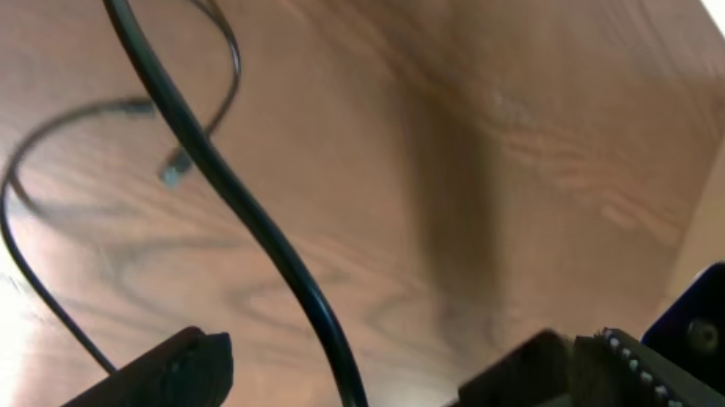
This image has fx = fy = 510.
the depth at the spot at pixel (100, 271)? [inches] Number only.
14.6

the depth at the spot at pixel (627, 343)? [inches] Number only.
3.3

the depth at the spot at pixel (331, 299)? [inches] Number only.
18.7

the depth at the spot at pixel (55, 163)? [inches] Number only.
13.4

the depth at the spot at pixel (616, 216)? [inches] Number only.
27.3

